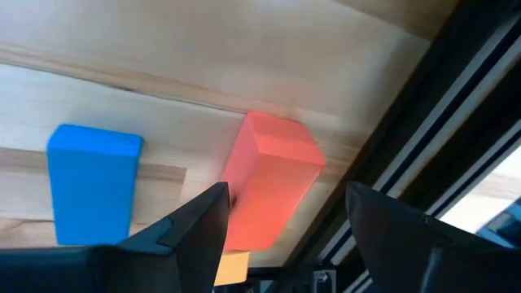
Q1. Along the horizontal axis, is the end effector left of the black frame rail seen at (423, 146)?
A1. yes

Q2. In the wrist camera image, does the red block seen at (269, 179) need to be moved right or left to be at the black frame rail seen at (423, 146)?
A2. right

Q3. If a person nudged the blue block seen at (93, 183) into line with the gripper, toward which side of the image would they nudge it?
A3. right

